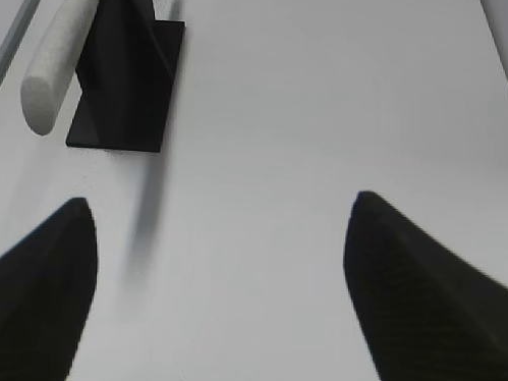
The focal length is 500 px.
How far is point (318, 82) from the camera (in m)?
0.462
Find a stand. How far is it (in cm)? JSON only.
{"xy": [130, 59], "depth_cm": 40.6}
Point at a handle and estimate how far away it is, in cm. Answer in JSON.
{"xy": [63, 32], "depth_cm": 28.5}
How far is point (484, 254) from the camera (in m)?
0.364
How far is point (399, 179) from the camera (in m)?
0.401
